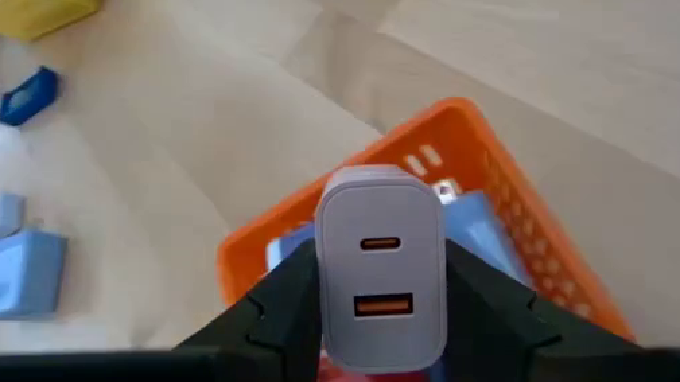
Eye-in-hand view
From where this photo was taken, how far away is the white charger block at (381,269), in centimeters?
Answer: 8.6cm.
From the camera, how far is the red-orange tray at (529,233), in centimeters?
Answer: 12.7cm.
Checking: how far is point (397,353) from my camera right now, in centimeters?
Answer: 8.8cm.
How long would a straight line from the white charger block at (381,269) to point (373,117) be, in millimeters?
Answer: 155mm.
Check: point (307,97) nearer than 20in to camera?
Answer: Yes.
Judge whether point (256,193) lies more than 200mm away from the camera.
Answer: Yes.
